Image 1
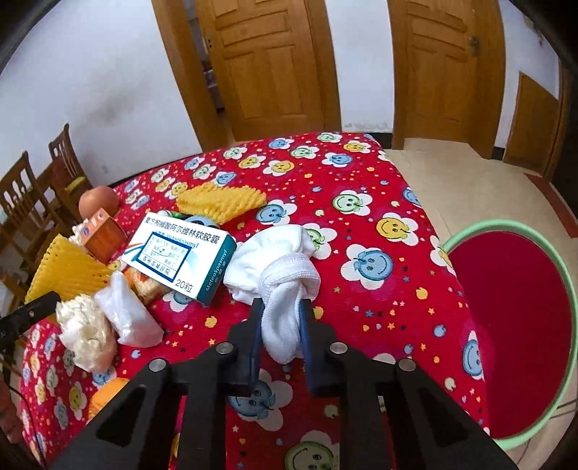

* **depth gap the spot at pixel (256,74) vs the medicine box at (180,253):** 108.1 cm.
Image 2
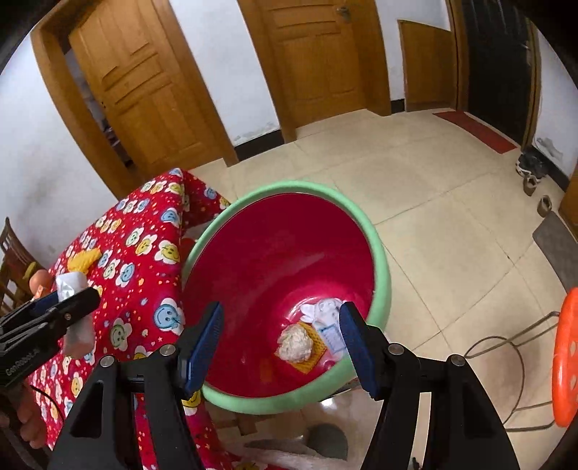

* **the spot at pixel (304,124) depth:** 163.5 cm.
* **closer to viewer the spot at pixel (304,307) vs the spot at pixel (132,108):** The spot at pixel (304,307).
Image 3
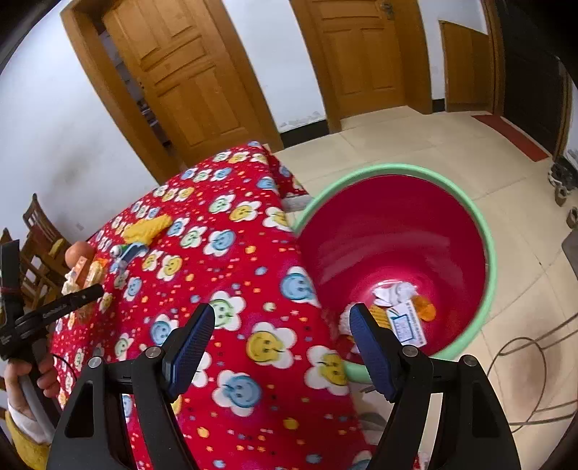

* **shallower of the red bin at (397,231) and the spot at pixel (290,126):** The red bin at (397,231).
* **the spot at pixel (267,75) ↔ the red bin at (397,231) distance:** 128.8 cm.
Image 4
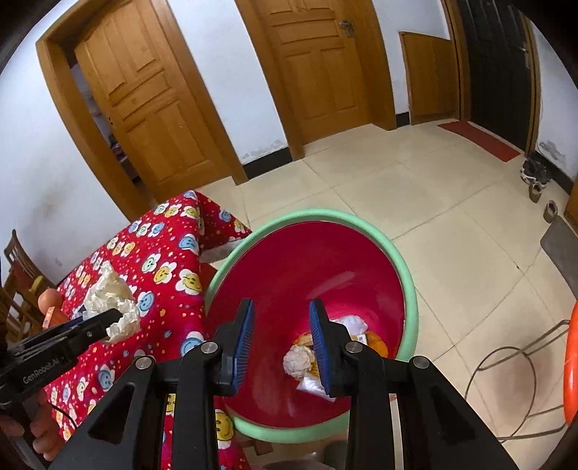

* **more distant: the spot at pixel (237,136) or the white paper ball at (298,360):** The spot at pixel (237,136).
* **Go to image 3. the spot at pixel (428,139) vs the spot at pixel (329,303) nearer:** The spot at pixel (329,303).
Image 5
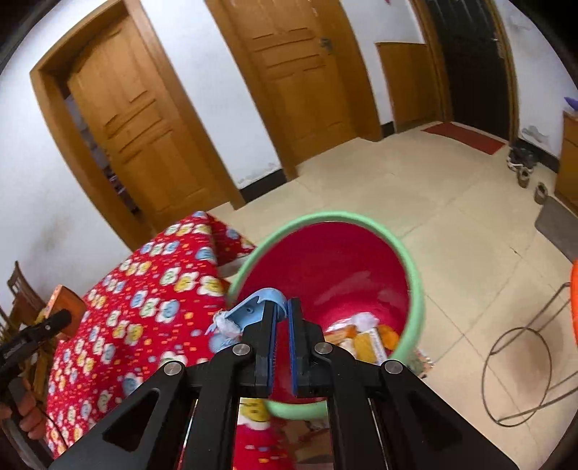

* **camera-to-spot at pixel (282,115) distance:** 151.6 cm.
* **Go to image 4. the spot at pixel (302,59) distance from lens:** 119.4 cm.
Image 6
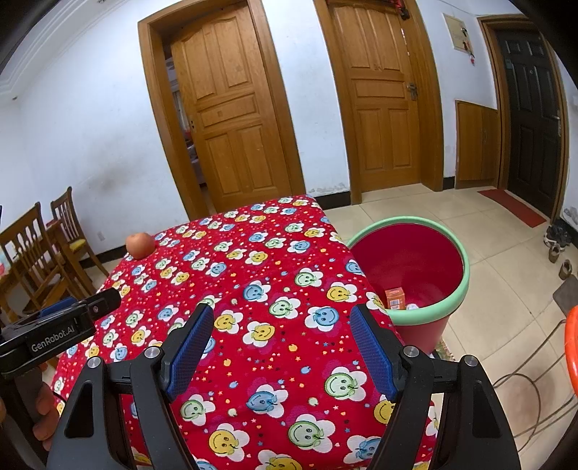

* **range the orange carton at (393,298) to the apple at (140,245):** 60.8 cm.
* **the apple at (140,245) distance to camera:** 45.9 cm.
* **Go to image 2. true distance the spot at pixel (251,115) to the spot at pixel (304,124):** 54.6 cm.
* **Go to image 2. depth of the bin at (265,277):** 37.3 cm.
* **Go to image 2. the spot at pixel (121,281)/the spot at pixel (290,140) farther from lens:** The spot at pixel (290,140).
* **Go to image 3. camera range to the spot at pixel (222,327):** 17.4 cm.
